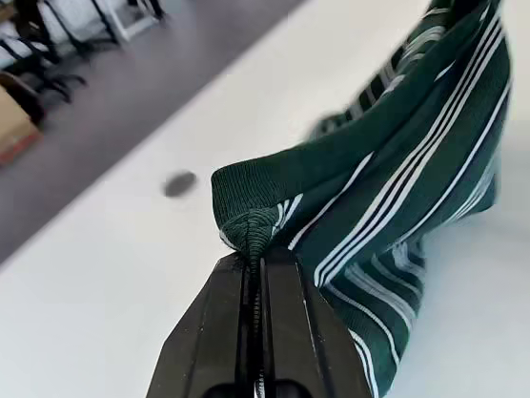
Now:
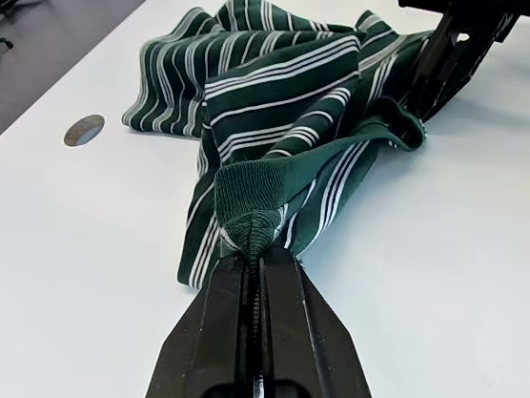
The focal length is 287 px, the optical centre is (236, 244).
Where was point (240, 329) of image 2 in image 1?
on the gripper
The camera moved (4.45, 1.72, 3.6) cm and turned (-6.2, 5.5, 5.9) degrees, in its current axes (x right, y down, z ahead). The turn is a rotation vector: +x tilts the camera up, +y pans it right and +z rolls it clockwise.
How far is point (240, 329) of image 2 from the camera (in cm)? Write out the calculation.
In image 1: it moves with the camera, so can't triangulate
Depth by eye ~ 6.2 cm
